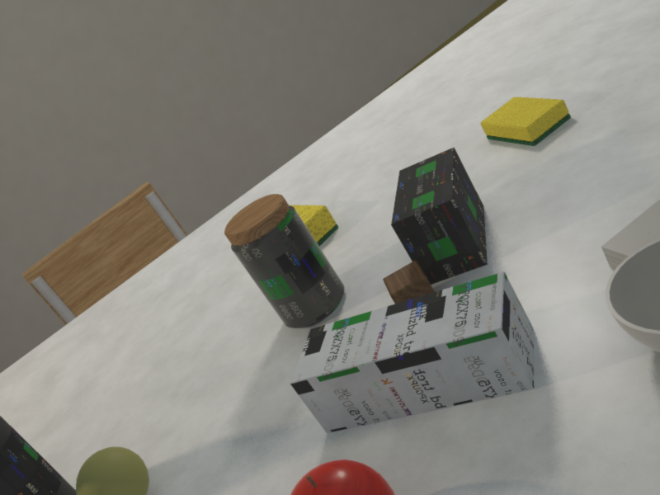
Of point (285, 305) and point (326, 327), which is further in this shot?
point (285, 305)

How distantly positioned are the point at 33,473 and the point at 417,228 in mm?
442

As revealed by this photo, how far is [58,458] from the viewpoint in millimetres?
844

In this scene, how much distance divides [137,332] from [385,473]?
58.7 centimetres

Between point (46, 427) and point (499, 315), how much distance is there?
0.667m

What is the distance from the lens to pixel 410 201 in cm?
71.8

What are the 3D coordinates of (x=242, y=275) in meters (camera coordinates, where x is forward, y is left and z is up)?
(1.003, 0.123, -0.039)

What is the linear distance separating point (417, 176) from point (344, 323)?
209 mm

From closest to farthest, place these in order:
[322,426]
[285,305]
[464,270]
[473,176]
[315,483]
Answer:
[315,483], [322,426], [464,270], [285,305], [473,176]

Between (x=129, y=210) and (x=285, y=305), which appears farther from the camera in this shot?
(x=129, y=210)

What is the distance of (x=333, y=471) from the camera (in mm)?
471

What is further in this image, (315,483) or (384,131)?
(384,131)

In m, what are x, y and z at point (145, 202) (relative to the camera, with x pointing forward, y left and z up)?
(2.009, 0.524, 0.128)

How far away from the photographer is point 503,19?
1.355m

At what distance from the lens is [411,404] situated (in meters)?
0.578

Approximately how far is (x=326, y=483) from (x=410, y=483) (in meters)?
0.091

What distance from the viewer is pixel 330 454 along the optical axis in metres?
0.598

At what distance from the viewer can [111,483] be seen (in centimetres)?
64.2

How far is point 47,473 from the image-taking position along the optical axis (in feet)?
2.288

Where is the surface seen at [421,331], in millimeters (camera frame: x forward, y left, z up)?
(560, -73, -66)

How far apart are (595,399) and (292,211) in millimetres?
374

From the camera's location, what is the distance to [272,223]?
73.4 cm

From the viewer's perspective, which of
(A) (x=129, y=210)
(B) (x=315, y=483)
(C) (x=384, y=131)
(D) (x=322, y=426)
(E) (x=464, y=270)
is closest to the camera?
(B) (x=315, y=483)
